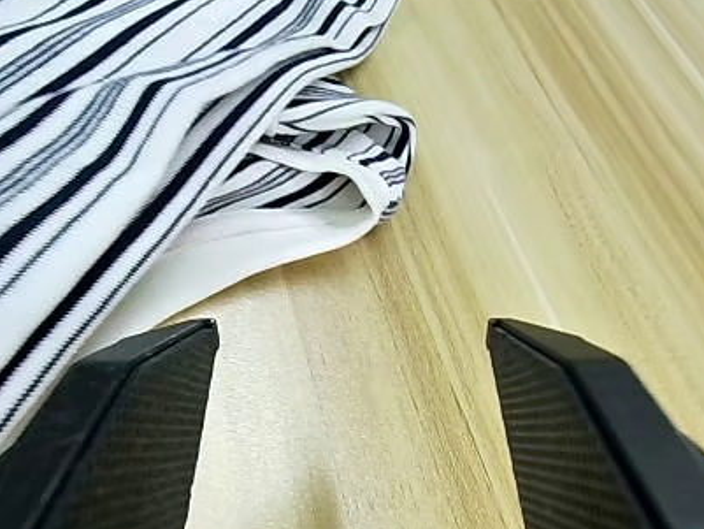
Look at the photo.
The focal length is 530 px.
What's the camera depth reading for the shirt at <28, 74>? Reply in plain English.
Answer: By my estimate, the shirt at <28, 74> is 16.5 centimeters from the camera.
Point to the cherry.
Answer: No cherry in view, so I can't say.
